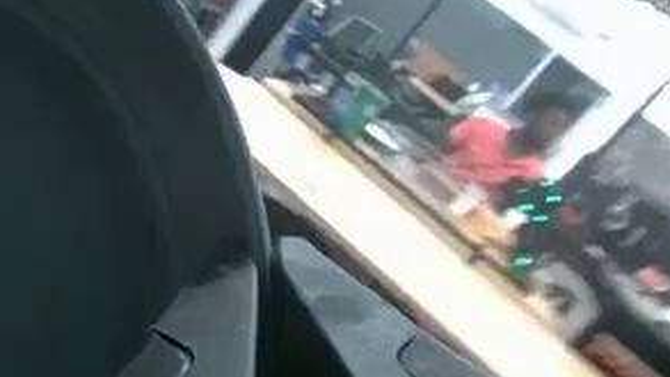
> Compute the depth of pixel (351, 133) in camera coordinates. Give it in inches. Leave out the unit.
101.7
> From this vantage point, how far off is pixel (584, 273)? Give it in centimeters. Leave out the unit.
277.7
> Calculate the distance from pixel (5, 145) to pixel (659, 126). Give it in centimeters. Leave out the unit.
310.7
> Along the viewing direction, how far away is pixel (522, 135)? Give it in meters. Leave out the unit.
3.075
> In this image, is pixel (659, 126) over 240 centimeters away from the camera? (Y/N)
Y.
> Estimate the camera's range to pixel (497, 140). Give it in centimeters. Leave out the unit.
310.3
